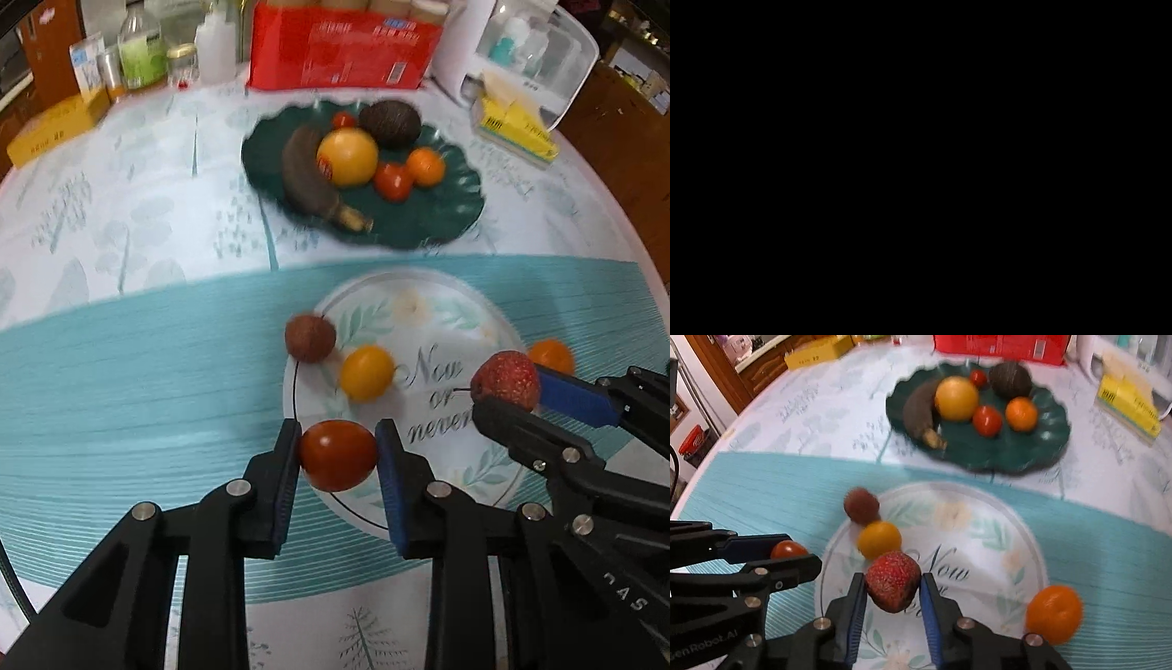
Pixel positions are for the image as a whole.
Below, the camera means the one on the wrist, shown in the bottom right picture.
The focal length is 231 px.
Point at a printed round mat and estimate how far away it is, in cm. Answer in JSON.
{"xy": [986, 531], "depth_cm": 19.2}
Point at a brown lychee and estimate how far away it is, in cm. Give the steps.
Position in the image: (862, 505)
Edge pixels: (845, 513), (877, 499)
Span in the image = sqrt((877 - 845)**2 + (513 - 499)**2) = 35 px
True span ~ 3.1 cm
Depth = focal length * true span / span in the image = 231 * 3.1 / 35 = 20.5 cm
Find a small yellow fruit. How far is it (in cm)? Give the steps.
Position in the image: (879, 539)
Edge pixels: (856, 547), (899, 531)
Span in the image = sqrt((899 - 856)**2 + (547 - 531)**2) = 46 px
True span ~ 3.7 cm
Depth = focal length * true span / span in the image = 231 * 3.7 / 46 = 18.6 cm
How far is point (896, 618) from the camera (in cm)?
17.3
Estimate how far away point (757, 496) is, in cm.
27.7
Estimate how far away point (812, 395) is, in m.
0.39
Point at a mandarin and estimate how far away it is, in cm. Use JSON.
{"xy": [1054, 615], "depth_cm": 11.7}
